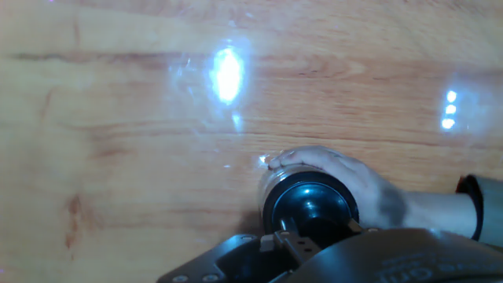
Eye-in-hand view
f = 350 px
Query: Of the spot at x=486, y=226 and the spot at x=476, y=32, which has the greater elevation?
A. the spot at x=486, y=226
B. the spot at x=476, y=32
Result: A.
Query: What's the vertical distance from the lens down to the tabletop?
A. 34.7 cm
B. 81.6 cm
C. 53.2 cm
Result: A.
